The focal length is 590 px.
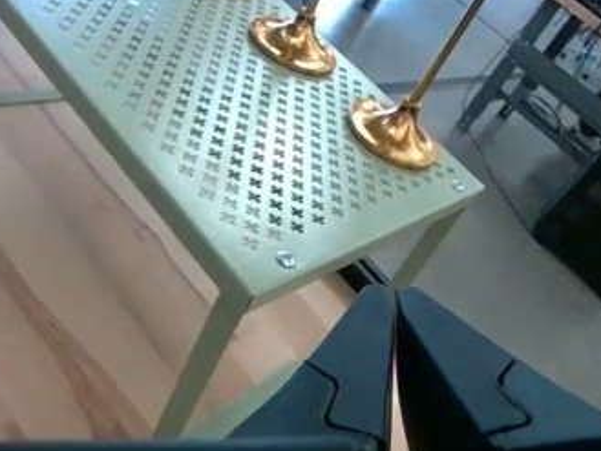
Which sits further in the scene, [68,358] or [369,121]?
[369,121]

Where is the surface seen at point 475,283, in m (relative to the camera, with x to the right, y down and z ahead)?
(0.642, 0.213, 2.132)

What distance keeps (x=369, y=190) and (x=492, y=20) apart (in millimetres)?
4869

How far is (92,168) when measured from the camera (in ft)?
1.563

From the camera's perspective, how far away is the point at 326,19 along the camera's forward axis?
3281 millimetres

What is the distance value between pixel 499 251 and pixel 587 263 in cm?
42.8

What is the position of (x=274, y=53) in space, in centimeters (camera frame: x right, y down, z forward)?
(-1.6, -11.5, 40.0)

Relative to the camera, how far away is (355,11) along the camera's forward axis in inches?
141.78

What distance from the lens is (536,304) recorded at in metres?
2.209

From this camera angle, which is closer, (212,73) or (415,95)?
(212,73)

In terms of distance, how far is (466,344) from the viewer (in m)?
0.079

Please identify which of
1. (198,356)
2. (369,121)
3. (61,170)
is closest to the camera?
(198,356)

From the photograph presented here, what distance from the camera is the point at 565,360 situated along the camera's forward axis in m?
2.034

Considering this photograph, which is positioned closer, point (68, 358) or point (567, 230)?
point (68, 358)

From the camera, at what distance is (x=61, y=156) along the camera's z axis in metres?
0.472

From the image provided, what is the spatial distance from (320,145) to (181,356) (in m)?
0.163

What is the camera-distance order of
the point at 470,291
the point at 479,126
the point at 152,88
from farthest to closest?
the point at 479,126, the point at 470,291, the point at 152,88

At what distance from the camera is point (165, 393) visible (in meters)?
0.366

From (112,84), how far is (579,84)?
2644 millimetres

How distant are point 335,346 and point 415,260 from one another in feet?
1.245

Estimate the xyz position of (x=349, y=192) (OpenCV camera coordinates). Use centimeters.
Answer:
(2.8, -1.8, 32.8)

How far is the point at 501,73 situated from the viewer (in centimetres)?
284.1
